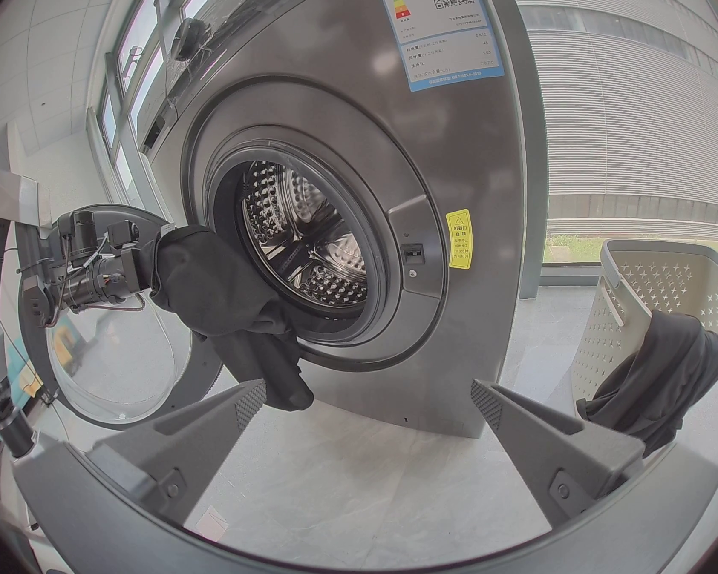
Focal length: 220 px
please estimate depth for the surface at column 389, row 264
23 cm
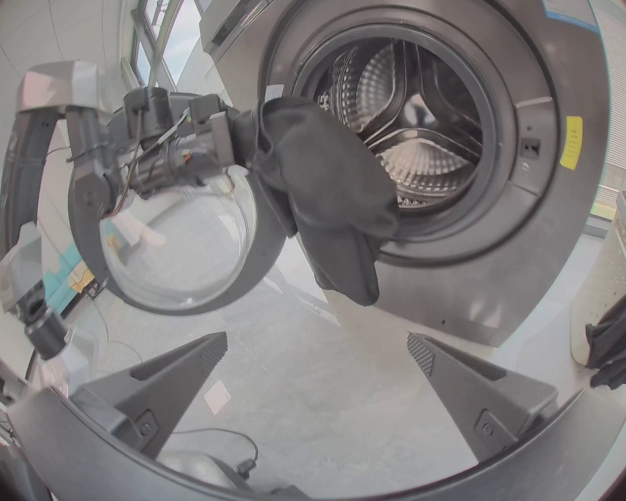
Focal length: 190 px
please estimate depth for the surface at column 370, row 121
46 cm
